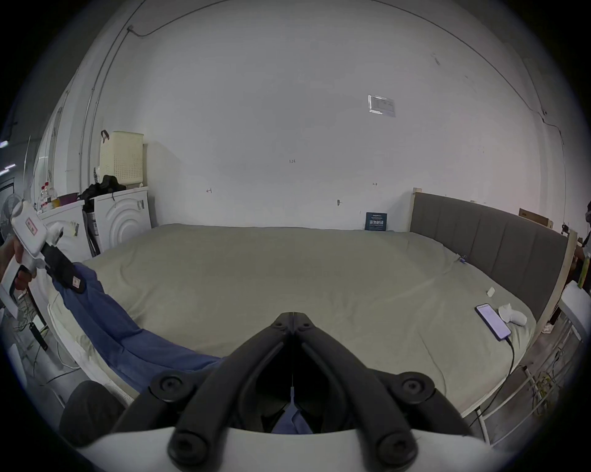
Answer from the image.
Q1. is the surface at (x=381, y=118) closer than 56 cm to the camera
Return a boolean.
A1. False

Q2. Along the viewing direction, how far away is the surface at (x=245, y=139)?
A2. 112.4 cm.

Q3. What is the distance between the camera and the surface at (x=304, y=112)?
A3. 105.3 cm.

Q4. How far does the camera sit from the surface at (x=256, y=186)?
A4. 122.4 cm.

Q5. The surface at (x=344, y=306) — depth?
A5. 43.4 cm.

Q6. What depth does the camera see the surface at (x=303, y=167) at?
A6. 117.8 cm.

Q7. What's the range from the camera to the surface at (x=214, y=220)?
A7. 130.6 cm.

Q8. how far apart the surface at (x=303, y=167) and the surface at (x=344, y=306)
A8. 100.2 cm.

